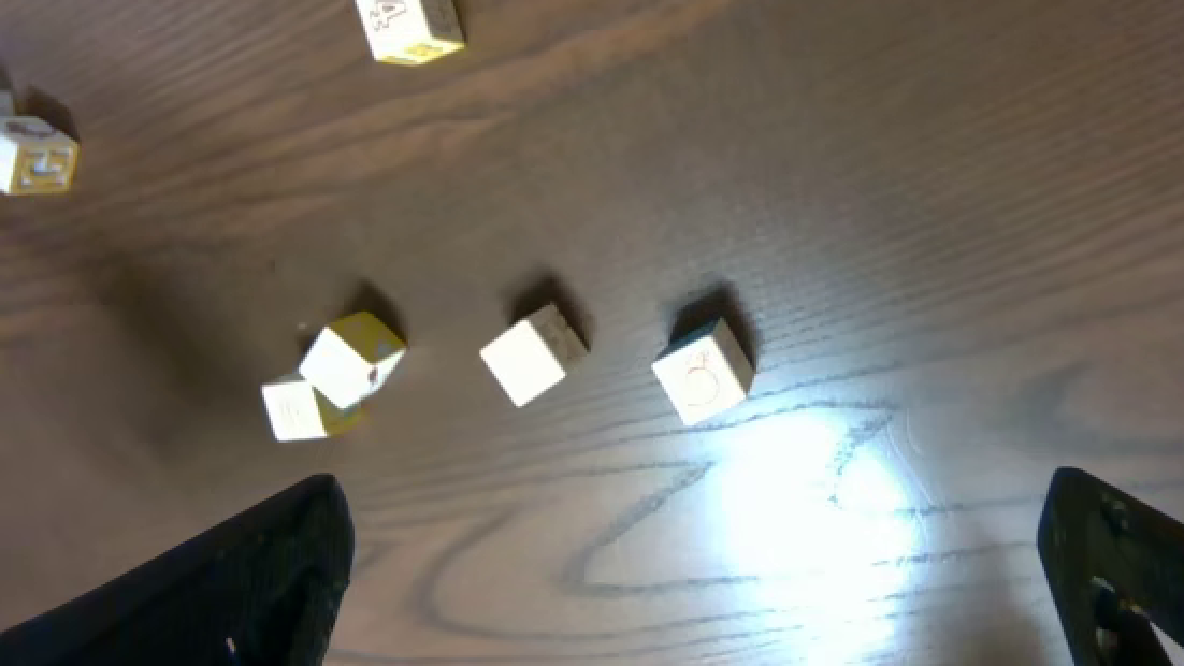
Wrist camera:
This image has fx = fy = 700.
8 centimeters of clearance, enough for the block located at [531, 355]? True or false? true
